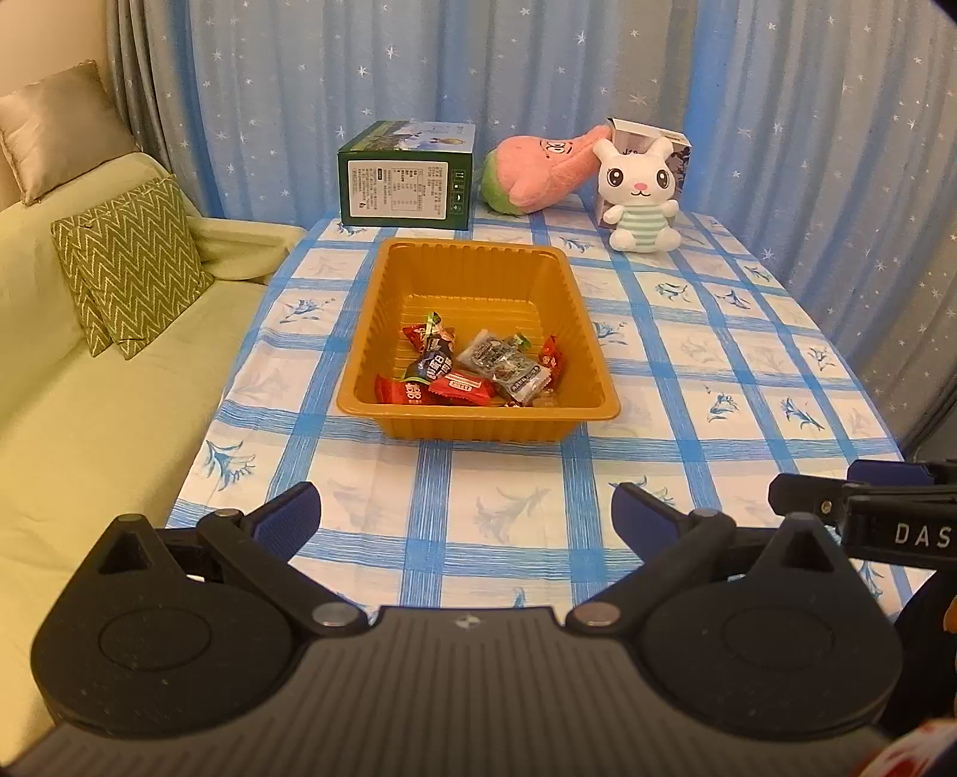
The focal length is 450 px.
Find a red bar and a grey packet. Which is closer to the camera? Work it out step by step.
Red bar: pixel (461, 385), depth ≈ 37.3 cm
Grey packet: pixel (503, 361), depth ≈ 41.3 cm
Compare the depths: 37.3 < 41.3
Closer to the camera: red bar
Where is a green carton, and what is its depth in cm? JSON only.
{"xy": [407, 179], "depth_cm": 61.6}
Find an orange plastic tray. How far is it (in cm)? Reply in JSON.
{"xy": [479, 257], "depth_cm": 50.8}
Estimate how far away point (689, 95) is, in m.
0.70
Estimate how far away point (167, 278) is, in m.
0.98
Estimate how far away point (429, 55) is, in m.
0.78
